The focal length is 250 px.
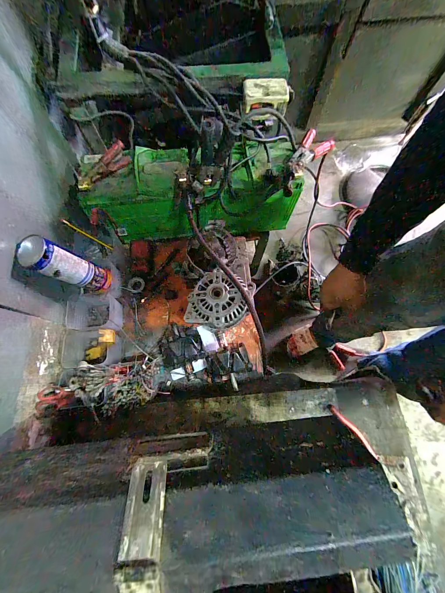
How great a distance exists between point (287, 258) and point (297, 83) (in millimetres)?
760

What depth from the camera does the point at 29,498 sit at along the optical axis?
0.27 meters

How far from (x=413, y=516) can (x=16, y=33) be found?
4.316 ft

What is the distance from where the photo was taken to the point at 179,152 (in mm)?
717

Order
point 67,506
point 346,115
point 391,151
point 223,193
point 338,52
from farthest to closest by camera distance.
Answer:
point 391,151 > point 346,115 > point 338,52 > point 223,193 > point 67,506

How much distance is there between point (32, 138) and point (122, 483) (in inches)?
28.21

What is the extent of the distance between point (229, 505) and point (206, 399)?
0.31m

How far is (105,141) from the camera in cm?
67.5

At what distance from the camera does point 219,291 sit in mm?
572

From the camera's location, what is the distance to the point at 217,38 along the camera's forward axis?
736mm

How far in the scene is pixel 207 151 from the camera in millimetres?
583

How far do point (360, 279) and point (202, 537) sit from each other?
530 millimetres

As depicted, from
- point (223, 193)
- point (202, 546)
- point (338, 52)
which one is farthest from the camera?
point (338, 52)

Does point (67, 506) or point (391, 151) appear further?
point (391, 151)

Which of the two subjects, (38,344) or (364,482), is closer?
(364,482)

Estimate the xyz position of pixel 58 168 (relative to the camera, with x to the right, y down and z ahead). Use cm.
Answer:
(-43.5, -33.8, 66.1)

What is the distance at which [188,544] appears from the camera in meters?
0.24

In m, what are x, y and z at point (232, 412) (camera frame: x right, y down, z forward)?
(0.023, 0.258, 0.554)

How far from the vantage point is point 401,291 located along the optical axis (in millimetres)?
520

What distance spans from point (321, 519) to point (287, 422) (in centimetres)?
31.0

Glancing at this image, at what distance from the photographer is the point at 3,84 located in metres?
0.50

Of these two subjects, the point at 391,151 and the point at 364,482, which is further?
the point at 391,151

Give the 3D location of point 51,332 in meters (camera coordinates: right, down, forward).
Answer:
(-0.391, 0.083, 0.572)
